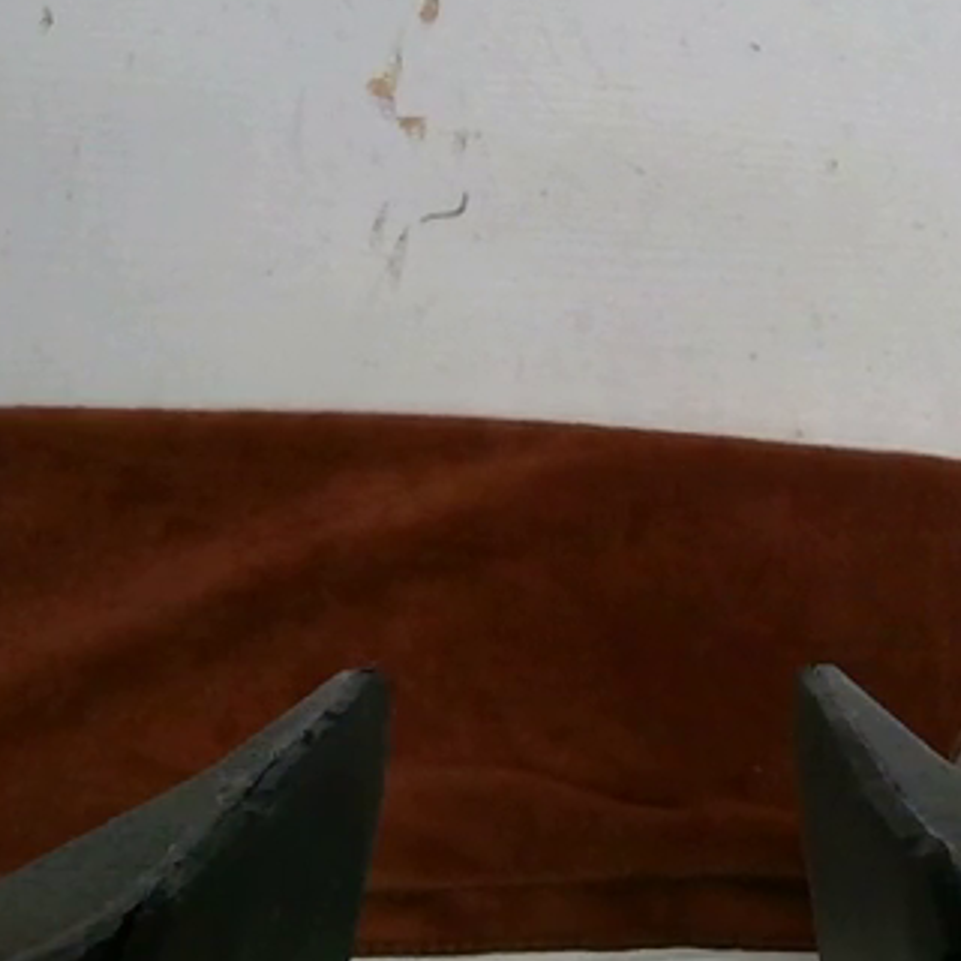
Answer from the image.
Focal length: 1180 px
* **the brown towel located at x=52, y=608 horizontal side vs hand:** left
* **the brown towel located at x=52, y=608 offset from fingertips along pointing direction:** 0.096 metres
